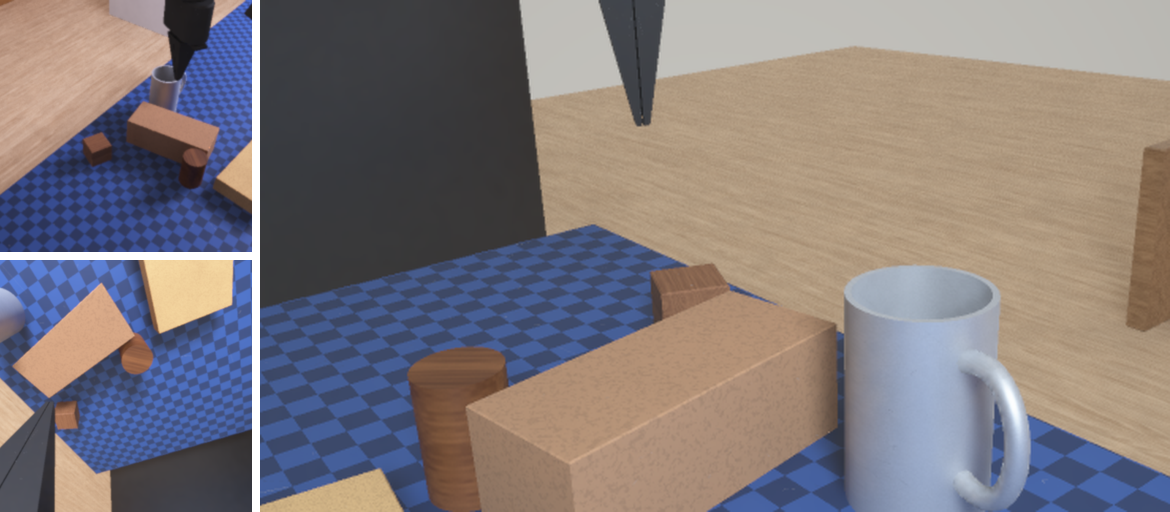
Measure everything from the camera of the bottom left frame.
**Question:** Robot, how far are your fingertips from the cube at 67,415? Answer in a sentence.
**Answer:** It's 7.2 in.

